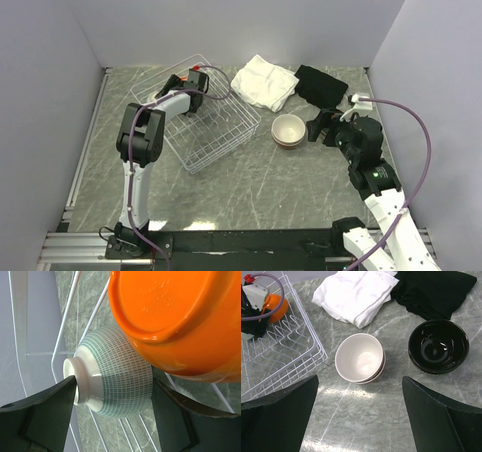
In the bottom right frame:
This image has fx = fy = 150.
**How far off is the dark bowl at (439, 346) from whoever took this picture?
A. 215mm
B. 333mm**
B.

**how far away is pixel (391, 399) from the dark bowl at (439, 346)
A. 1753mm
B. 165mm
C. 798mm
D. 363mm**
B.

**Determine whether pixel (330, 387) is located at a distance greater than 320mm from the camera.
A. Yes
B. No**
A.

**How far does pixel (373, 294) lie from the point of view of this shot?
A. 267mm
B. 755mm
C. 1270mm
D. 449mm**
D.

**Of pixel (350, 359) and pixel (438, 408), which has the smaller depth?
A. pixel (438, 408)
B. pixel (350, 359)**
A.

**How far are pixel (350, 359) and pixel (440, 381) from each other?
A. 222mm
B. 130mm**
A.

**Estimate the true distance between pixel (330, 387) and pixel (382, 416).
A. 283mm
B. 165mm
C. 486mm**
B.

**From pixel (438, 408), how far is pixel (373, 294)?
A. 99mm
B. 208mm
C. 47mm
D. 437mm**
D.

